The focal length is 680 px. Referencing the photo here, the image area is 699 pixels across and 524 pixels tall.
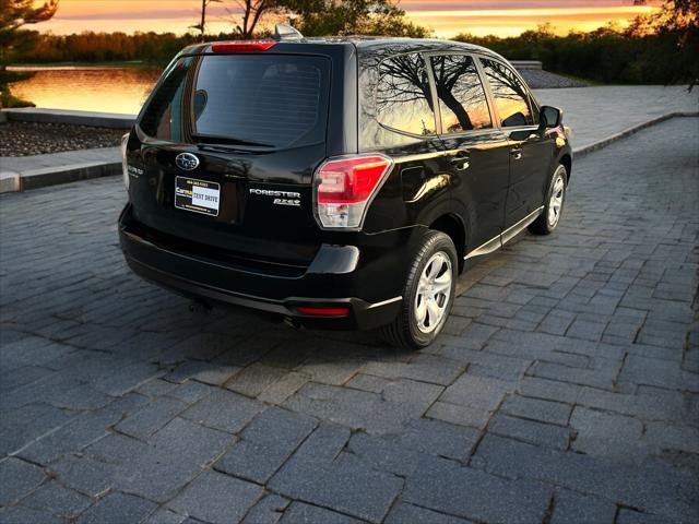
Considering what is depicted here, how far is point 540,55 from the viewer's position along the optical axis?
2020 inches

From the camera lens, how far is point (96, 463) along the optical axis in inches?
120

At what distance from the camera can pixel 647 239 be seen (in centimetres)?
695

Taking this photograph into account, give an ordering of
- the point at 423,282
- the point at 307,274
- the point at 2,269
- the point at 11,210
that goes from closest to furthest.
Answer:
the point at 307,274
the point at 423,282
the point at 2,269
the point at 11,210

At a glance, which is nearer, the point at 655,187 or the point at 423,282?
the point at 423,282

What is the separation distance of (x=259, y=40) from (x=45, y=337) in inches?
92.7

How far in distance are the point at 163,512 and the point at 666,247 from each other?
18.4ft

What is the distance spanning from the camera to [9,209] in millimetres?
8180

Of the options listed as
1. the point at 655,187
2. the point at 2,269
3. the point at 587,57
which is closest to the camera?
the point at 2,269

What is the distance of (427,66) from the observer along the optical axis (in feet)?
14.0

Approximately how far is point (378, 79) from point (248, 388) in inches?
71.8

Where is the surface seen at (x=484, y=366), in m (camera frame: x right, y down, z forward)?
(0.79, 0.61, 3.99)

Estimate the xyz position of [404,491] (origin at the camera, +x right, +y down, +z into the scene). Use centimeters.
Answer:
(23, 95, 282)

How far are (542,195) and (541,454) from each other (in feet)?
12.5

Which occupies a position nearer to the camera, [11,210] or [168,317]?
[168,317]

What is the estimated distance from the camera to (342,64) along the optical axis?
11.6 ft

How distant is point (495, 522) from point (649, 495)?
0.69 metres

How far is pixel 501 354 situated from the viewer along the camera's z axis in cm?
416

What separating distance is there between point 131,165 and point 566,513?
10.4ft

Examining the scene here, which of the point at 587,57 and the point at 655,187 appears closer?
the point at 655,187

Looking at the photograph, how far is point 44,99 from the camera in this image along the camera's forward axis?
62.8ft

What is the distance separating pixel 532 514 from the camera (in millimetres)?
2672

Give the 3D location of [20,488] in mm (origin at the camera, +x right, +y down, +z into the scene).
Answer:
(-1387, 955, 2879)
